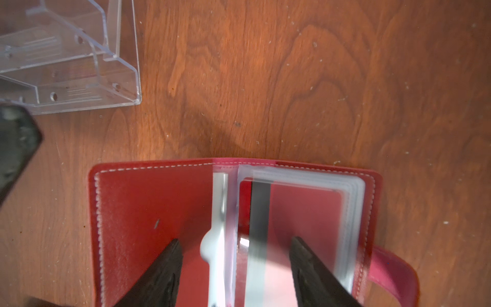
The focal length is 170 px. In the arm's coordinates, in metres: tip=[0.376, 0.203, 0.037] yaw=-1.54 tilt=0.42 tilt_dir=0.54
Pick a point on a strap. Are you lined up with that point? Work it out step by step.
Strap: at (392, 274)
Going straight down, the gripper lands at: (237, 236)
Gap right in the picture ≈ 0.084 m
Gap up in the picture ≈ -0.012 m
Picture right, in the arm's axes = (cos(yaw), sin(yaw)) = (cos(-1.54), sin(-1.54)) = (0.031, -1.000)
Picture up, in the arm's axes = (-sin(yaw), cos(yaw)) = (1.000, 0.031)
Move = gap right × picture right + gap up × picture up = 0.084 × (0.031, -1.000) + (-0.012) × (1.000, 0.031) = (-0.009, -0.084) m
New position = tip + move = (0.376, 0.203) + (-0.009, -0.084) = (0.367, 0.119) m
Length of the move = √((-0.009)² + (-0.084)²) = 0.084 m
Lined up (within 0.02 m)? 0.084 ≥ 0.02, so no
